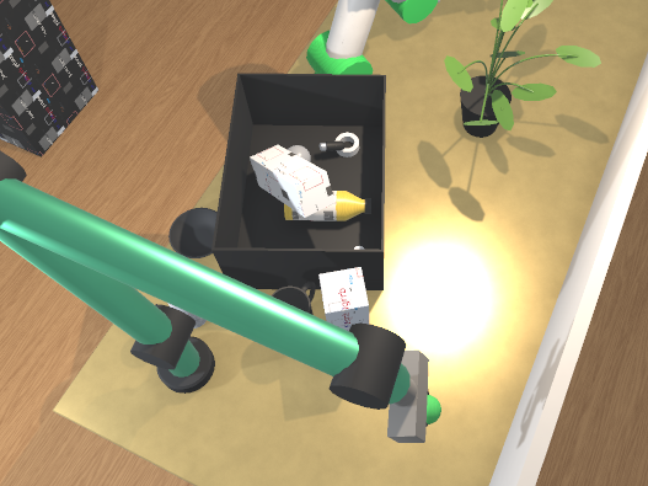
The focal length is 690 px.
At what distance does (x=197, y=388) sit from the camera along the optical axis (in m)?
1.269

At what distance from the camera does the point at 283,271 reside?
128.3 cm

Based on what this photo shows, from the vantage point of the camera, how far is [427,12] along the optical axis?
1552mm

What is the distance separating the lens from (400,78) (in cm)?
158.3

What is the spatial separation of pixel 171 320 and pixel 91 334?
1.010 m

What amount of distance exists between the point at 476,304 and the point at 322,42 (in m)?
0.644

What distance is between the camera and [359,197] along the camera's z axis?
1.439 m

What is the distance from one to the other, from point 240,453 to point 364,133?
713mm

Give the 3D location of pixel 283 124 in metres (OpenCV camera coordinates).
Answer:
(-0.090, -0.264, 1.537)

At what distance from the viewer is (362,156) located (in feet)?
4.875

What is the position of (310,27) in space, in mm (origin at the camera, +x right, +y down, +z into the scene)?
(-50, -799, 2536)

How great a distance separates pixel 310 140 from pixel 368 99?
0.541ft

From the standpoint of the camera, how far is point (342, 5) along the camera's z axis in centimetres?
135.9

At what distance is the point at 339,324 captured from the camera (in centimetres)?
118.1

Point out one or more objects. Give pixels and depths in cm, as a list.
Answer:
- bowl (193, 233): 142.7 cm
- box (344, 298): 113.7 cm
